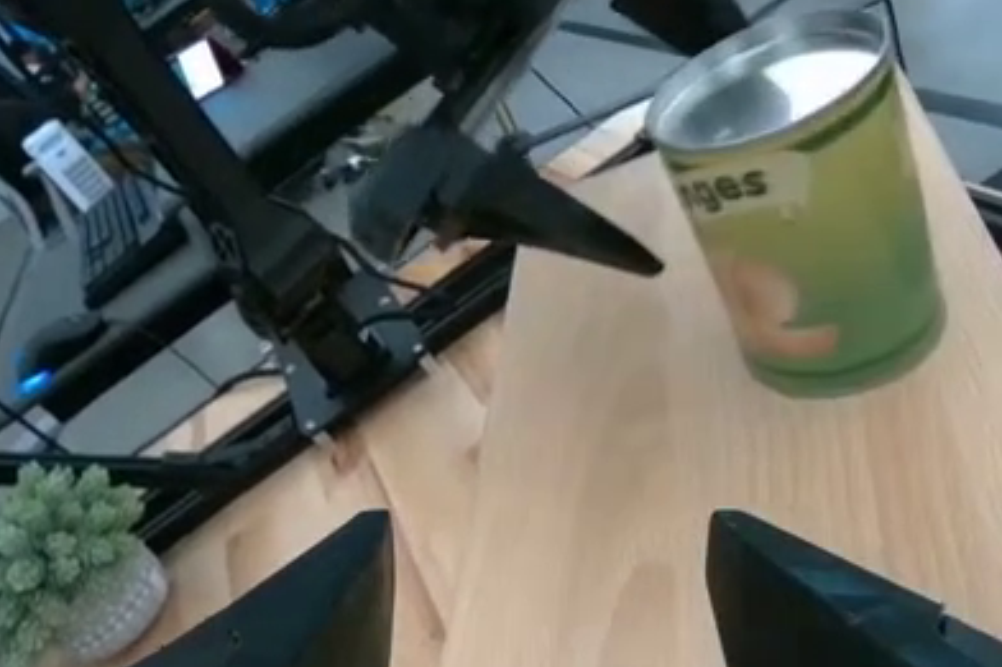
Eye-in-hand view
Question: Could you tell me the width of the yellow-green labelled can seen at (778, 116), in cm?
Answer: 6.3 centimeters, roughly.

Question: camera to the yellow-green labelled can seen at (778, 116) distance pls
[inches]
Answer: Roughly 8.5 inches.

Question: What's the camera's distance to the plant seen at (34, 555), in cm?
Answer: About 55.3 centimeters.

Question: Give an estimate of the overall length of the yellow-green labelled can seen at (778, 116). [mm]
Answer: That's around 117 millimeters.

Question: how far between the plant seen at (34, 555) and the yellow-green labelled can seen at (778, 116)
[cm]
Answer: 53.8 centimeters

